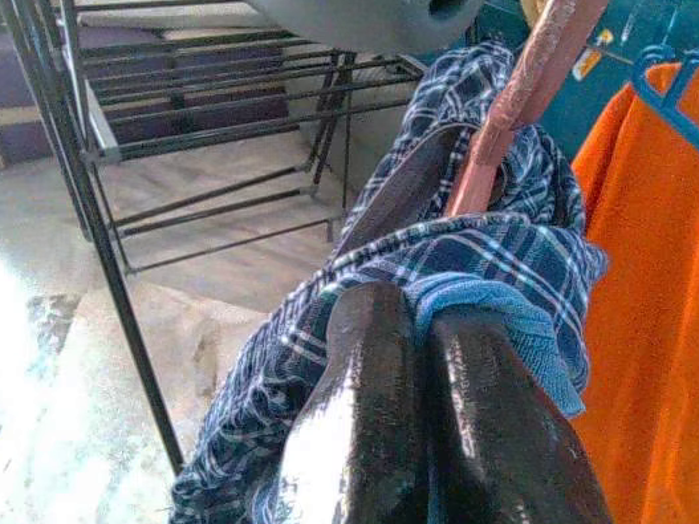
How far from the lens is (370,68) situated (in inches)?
39.78

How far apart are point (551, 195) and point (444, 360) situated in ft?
0.556

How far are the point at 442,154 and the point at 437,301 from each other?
4.68 inches

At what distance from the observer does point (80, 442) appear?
868 mm

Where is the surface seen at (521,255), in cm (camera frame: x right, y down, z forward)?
(3.9, -0.2, 11.8)

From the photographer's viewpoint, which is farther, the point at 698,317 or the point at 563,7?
the point at 698,317

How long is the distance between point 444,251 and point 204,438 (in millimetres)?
116

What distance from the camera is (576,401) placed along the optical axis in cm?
9.4

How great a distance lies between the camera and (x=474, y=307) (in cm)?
8.2

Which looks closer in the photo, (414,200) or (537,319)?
(537,319)

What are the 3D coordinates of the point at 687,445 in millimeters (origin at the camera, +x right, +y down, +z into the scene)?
(321, 173, 486)

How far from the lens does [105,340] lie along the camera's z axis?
3.370 ft

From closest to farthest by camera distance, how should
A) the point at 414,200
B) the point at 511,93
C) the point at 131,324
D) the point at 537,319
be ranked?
the point at 537,319 → the point at 511,93 → the point at 414,200 → the point at 131,324

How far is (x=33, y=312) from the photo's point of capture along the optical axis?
1.073 m

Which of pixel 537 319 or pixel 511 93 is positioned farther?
pixel 511 93

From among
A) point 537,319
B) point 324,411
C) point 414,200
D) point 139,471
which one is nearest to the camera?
point 324,411

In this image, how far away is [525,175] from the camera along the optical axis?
7.74 inches

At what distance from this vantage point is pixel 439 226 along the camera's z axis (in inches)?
4.48

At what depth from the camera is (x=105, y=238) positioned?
603 millimetres

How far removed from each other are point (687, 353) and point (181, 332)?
33.98 inches

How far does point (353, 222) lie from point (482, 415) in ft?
0.490

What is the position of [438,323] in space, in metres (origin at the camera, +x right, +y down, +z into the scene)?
(0.013, 0.009, 0.078)

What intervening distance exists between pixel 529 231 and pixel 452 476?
75mm
